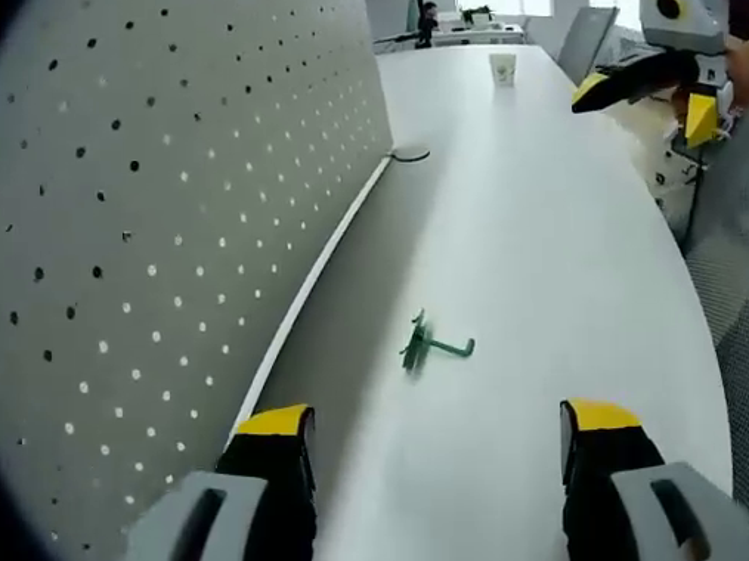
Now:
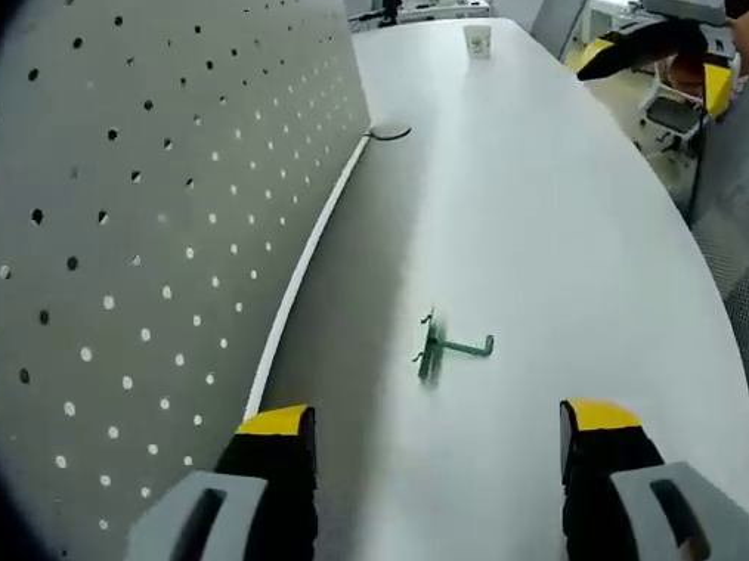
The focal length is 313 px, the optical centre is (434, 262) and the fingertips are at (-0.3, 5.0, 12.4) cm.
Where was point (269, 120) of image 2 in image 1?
[296, 138]
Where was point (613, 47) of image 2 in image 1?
[608, 80]
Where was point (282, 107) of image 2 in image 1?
[308, 126]
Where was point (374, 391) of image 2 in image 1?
[364, 382]
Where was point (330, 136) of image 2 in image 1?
[352, 156]
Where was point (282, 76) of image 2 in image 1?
[310, 99]
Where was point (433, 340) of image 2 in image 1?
[419, 337]
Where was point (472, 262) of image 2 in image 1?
[466, 274]
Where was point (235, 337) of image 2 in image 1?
[237, 345]
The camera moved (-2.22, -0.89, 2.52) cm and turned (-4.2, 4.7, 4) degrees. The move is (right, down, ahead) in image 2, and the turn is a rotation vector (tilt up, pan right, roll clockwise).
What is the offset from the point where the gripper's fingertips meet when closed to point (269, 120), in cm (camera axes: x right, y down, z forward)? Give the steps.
Match in image 1: (296, 138)
Lens distortion: too large to triangulate
Depth by eye ≈ 18.7 cm
Right of the camera ≈ -12.0 cm
Down from the camera ≈ -10.3 cm
From the fingertips = (right, down, depth) - fingertips = (-12.0, -10.3, 18.7) - (-0.3, 5.0, 12.4) = (-11.7, -15.3, 6.3) cm
Would the fingertips close on that exact spot? no
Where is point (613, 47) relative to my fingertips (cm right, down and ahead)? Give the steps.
Match in image 1: (608, 80)
Lens distortion: too large to triangulate
Depth by eye ≈ 16.1 cm
Right of the camera ≈ 13.2 cm
Down from the camera ≈ -15.8 cm
From the fingertips = (right, down, depth) - fingertips = (13.2, -15.8, 16.1) - (-0.3, 5.0, 12.4) = (13.5, -20.8, 3.7) cm
Would the fingertips close on that exact spot? no
